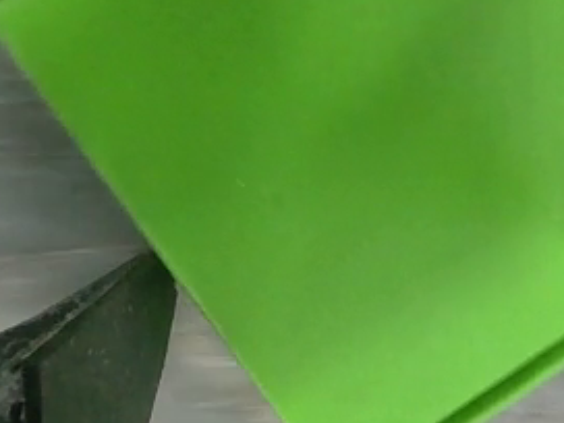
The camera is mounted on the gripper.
The surface at (432, 9) has a depth from the camera of 12.0 centimeters.
The depth of the surface at (36, 276) is 15.0 centimeters.
The surface at (536, 262) lies at roughly 15.6 centimeters from the camera.
Relative to the camera, the surface at (523, 355) sits at a depth of 16.8 centimeters.
Checking the surface at (548, 365) against the surface at (457, 272), the farther from the camera turns out to be the surface at (548, 365).
